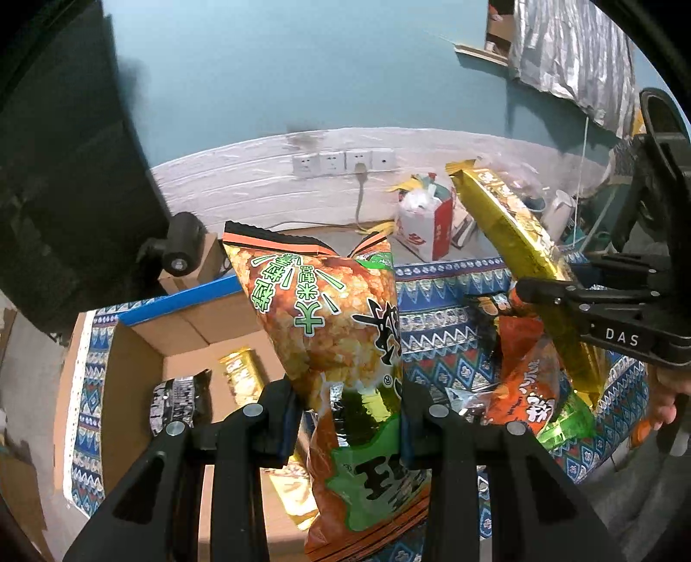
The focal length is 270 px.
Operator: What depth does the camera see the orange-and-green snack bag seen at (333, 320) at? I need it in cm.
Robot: 8.2 centimeters.
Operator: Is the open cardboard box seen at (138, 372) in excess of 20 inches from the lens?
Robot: No.
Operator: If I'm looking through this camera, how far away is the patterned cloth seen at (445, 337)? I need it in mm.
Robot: 349 millimeters.
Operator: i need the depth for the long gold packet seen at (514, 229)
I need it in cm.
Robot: 15.6 centimeters.
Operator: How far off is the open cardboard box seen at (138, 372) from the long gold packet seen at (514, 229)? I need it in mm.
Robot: 437 millimeters.
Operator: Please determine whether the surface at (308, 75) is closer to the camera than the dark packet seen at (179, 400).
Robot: No.
